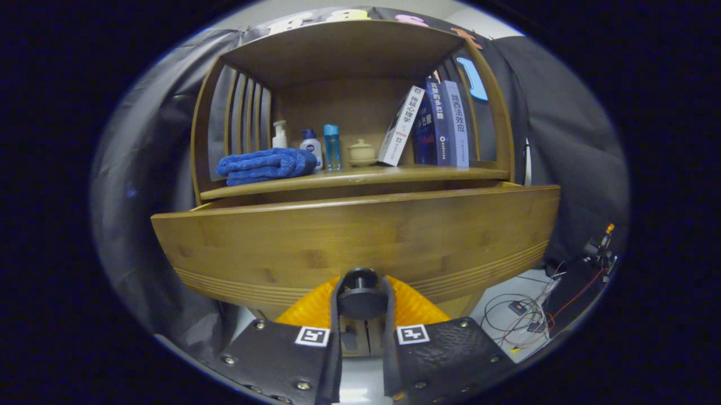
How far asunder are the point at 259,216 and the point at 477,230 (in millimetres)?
192

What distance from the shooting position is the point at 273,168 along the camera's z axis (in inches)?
10.86

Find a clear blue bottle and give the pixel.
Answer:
(332, 147)

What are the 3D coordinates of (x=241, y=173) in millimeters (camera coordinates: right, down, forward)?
(-217, -75, 270)

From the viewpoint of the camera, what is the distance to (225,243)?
0.449 feet

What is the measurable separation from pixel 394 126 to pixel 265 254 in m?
0.438

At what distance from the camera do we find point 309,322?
7.6 centimetres

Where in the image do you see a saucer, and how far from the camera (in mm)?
(363, 163), 460 mm

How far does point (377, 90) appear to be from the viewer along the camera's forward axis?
0.501 metres

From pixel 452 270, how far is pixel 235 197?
32.6 centimetres

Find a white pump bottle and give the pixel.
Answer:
[279,135]

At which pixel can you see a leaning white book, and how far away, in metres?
(401, 126), 0.382 metres

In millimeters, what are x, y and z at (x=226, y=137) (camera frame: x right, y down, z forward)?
(-298, -180, 284)

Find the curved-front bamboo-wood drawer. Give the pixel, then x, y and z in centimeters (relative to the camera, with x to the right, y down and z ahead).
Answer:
(360, 236), at (-0.3, 2.3, 14.2)

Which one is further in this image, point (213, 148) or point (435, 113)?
point (435, 113)

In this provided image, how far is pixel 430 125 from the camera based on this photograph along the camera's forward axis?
0.382m

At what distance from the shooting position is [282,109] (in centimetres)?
49.8

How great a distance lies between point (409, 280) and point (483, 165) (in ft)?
1.011

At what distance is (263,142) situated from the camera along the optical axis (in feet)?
1.535

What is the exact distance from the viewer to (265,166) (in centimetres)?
27.2

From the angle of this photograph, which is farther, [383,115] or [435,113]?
[383,115]

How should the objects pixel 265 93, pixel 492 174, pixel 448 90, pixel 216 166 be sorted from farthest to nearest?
pixel 265 93 → pixel 448 90 → pixel 216 166 → pixel 492 174

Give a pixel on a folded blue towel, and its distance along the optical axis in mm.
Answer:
(265,165), 270 mm
